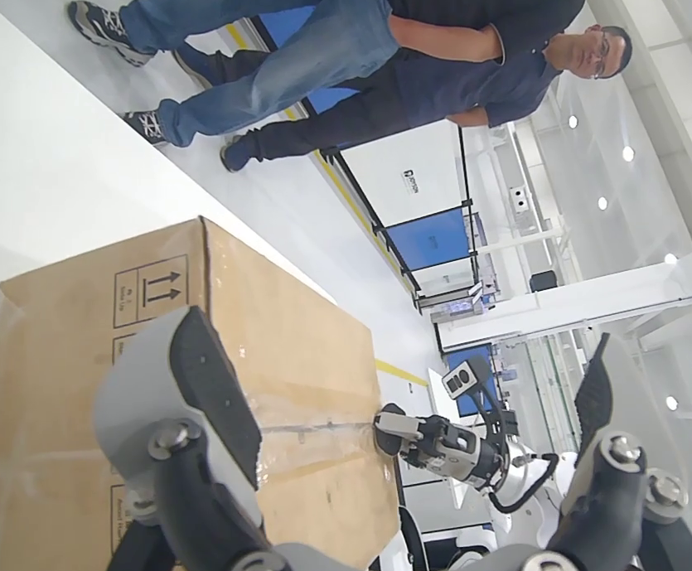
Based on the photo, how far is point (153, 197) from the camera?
44.6 cm

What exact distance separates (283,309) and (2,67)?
0.285 metres

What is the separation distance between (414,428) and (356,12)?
47.59 inches

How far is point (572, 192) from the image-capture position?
17.187 ft

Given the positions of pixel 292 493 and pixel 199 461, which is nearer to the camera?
pixel 199 461

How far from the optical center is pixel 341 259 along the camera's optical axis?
122.69 inches

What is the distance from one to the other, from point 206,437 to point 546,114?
6833 mm

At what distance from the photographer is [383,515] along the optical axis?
0.381m

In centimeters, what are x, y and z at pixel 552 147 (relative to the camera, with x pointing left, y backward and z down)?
(-296.9, -549.1, -202.0)

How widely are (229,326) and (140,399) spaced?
14.4cm

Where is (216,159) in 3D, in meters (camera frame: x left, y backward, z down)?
(0.552, -1.835, -0.541)

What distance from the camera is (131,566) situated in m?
0.076

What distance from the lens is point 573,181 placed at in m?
5.262

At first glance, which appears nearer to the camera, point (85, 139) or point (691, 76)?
point (85, 139)

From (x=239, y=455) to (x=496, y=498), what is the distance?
16.44 inches

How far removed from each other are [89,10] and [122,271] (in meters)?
1.504

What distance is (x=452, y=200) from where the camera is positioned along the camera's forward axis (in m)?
3.947

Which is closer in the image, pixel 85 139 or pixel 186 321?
pixel 186 321

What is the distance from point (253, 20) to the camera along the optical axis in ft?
7.938

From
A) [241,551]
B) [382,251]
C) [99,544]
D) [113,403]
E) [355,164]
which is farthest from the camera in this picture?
[382,251]

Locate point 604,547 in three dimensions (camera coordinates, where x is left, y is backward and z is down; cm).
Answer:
(-4.0, -5.2, 4.1)

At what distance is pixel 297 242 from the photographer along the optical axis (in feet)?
7.999

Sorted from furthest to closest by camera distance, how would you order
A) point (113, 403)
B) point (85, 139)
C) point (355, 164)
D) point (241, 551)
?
point (355, 164), point (85, 139), point (113, 403), point (241, 551)
